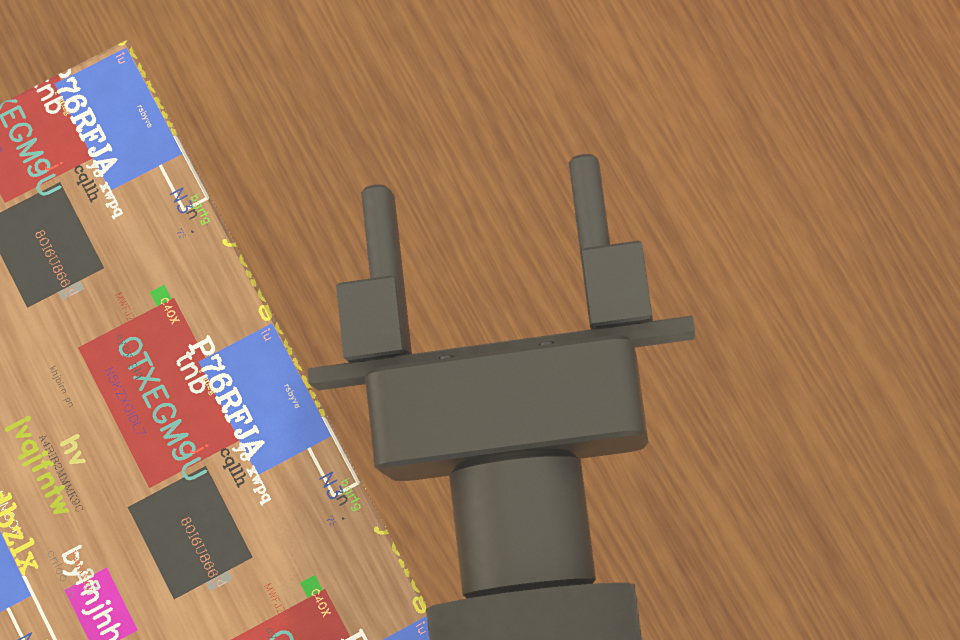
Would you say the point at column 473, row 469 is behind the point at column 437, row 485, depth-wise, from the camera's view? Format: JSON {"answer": false}
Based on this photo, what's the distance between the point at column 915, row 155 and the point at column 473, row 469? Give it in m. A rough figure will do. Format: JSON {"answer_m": 1.3}
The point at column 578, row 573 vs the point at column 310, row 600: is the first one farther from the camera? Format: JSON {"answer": false}
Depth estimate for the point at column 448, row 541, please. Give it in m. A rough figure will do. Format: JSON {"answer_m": 1.8}
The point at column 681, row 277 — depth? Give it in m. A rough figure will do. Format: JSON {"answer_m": 1.8}
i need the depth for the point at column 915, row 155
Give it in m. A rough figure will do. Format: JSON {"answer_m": 1.9}
